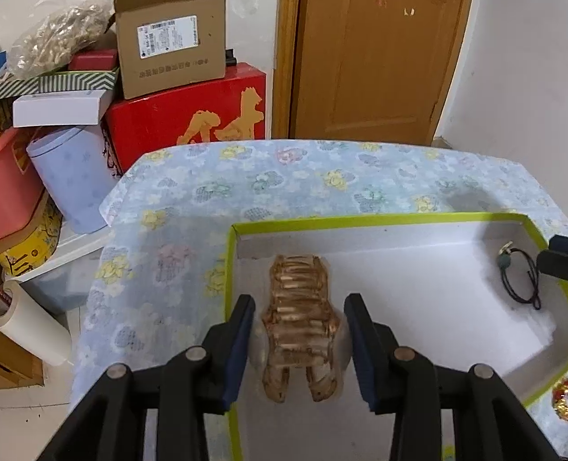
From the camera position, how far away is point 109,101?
1.493ft

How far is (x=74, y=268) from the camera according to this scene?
54.3cm

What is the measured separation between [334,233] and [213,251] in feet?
0.285

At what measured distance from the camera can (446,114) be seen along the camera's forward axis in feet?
3.798

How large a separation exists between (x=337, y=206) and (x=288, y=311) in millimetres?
147

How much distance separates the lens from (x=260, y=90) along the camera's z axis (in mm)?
620

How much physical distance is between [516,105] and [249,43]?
112.2cm

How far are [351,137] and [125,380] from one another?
3.621 ft

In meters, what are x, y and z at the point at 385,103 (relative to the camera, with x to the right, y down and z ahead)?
(0.405, -0.517, 0.966)

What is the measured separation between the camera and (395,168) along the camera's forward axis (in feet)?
0.921

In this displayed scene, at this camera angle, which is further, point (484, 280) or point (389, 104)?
point (389, 104)

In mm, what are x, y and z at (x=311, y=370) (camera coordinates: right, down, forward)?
(9, 50, 89)

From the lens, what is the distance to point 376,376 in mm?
67

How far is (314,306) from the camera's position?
0.338 feet

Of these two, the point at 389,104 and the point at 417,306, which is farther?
the point at 389,104

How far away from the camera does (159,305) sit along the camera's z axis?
16.2cm

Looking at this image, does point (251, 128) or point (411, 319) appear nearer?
point (411, 319)
